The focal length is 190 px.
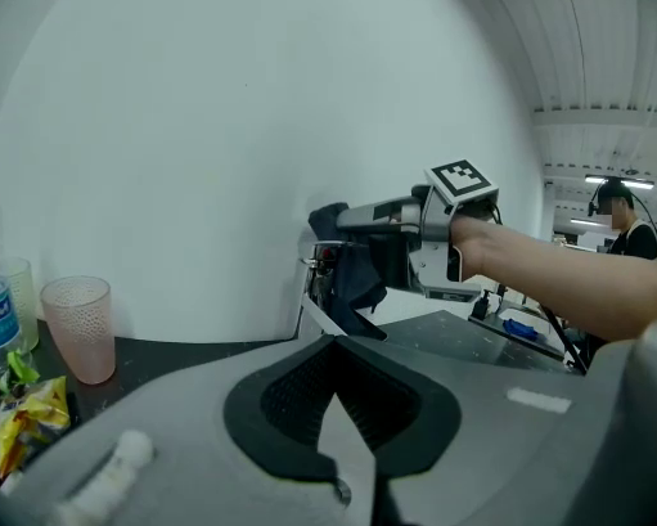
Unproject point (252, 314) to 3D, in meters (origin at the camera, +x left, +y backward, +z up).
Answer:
(0.116, -0.285, -0.080)

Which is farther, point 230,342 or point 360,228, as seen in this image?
point 230,342

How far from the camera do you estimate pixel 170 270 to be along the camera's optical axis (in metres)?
0.213

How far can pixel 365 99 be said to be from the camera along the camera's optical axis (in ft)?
0.943

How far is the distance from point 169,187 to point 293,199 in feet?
0.557

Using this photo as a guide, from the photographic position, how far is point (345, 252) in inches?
9.34

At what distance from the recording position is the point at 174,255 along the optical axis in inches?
8.33

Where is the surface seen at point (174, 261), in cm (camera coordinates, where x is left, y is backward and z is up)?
(19.9, -21.3, -0.2)

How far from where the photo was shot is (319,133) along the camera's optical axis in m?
0.266

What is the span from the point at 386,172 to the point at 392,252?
20.7 cm

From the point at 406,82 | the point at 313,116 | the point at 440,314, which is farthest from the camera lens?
the point at 440,314

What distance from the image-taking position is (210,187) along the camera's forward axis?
0.701 feet

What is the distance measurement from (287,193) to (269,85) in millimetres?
166

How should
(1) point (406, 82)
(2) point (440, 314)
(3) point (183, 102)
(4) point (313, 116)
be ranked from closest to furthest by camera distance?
(3) point (183, 102) < (4) point (313, 116) < (1) point (406, 82) < (2) point (440, 314)

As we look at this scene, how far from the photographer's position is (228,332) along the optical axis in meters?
0.271

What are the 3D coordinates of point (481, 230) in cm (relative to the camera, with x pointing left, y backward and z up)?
(-16.2, -17.2, 3.1)

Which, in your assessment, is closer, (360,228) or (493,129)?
(360,228)

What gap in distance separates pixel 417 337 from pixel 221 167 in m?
0.474

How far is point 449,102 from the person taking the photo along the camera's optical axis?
39.8cm

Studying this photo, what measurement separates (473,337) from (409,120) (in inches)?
21.99

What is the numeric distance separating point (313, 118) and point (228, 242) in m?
0.227

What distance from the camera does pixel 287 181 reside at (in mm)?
264

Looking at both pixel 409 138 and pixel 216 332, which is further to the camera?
pixel 409 138
